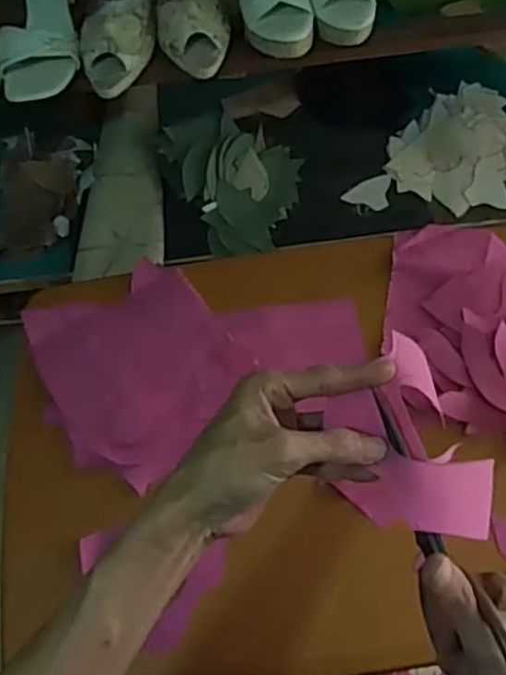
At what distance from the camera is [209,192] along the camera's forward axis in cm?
98.7

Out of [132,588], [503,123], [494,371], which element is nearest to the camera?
[132,588]

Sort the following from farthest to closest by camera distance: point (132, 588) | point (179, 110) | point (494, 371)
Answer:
point (179, 110), point (494, 371), point (132, 588)

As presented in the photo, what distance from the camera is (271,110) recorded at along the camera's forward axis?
108.3 centimetres

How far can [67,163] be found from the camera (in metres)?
1.044

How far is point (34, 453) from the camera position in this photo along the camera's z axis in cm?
78.2

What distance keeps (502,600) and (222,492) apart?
175 mm

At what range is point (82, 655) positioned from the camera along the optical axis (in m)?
0.384

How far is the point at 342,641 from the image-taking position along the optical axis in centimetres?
72.1

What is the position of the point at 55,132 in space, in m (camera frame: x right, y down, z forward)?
(-0.304, -0.317, 1.059)

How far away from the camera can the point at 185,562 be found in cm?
41.6

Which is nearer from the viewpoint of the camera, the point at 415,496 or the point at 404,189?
the point at 415,496

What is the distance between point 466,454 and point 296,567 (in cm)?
22.4

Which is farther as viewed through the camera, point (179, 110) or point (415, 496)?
point (179, 110)

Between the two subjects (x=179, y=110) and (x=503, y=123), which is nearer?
(x=503, y=123)

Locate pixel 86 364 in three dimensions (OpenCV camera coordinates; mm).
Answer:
(-186, 28, 792)

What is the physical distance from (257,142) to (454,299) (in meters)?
0.404

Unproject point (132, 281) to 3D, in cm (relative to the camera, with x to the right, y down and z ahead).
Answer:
(-15.0, -7.2, 87.6)

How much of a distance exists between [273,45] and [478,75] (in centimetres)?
44.1

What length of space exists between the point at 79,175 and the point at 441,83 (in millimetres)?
593

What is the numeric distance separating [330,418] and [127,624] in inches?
6.59

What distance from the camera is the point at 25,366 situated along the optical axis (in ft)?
2.762

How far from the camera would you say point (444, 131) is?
1007 millimetres
